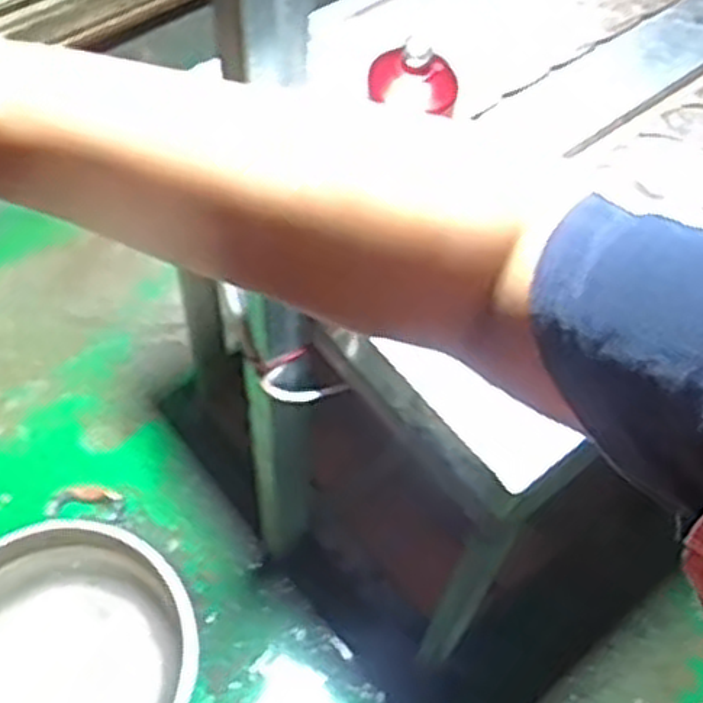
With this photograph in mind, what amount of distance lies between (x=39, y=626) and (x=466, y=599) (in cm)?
56.5

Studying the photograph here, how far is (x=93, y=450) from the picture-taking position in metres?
1.491

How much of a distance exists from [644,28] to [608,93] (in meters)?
0.094

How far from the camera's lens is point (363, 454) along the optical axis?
138.9 cm

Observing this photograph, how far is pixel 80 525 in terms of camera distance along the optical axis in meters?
1.254

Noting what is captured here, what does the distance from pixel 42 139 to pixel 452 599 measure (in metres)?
1.229

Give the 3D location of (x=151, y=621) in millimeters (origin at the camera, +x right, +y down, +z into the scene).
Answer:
(-249, 335, 1266)

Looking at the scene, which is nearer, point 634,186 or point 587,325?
point 587,325

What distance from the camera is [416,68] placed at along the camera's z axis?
2.590 ft

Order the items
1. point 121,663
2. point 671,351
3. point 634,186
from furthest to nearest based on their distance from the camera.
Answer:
point 121,663 → point 634,186 → point 671,351

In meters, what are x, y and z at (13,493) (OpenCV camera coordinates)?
(-0.491, 0.205, 1.469)

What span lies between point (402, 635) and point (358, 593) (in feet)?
0.273

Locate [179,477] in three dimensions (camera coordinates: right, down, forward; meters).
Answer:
(-0.256, 0.186, 1.496)

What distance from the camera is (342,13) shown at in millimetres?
1132

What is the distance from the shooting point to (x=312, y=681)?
137.5cm

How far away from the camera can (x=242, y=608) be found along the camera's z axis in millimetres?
1395

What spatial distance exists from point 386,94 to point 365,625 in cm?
83.4

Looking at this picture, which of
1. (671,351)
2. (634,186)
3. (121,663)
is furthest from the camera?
(121,663)

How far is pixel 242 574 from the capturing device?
4.602 ft

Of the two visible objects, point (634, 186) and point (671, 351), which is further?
point (634, 186)

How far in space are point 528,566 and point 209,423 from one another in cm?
50.9

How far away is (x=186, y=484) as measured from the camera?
4.910 feet
